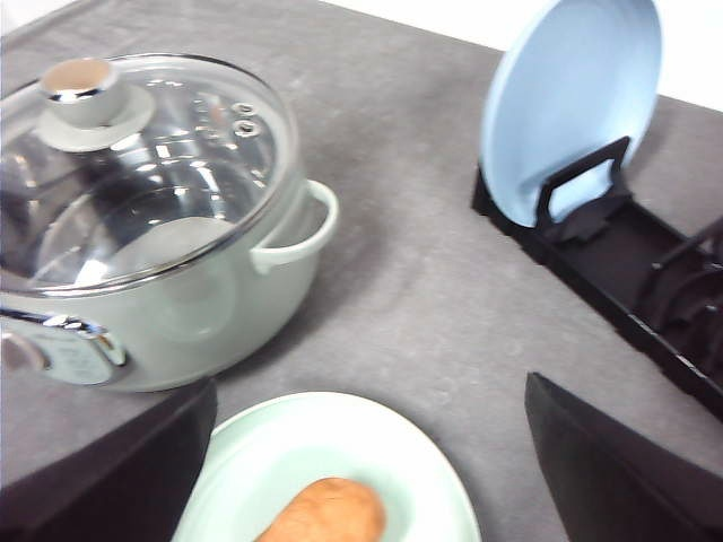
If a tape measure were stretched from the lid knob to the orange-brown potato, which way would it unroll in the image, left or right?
right

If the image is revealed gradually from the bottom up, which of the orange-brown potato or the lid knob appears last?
the lid knob

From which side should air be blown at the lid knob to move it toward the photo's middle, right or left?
left

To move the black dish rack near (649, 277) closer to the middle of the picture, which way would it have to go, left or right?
left

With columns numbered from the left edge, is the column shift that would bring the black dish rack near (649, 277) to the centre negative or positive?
negative

